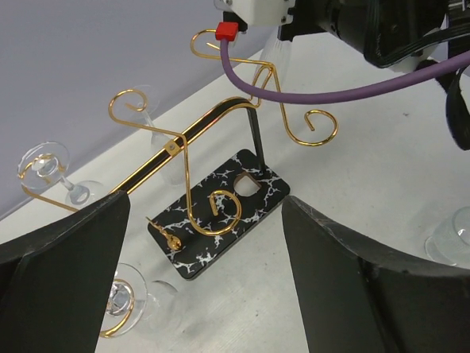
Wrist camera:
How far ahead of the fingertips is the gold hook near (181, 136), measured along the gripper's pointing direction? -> 7.3 inches
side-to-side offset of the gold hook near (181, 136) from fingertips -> Left by 1.5 inches
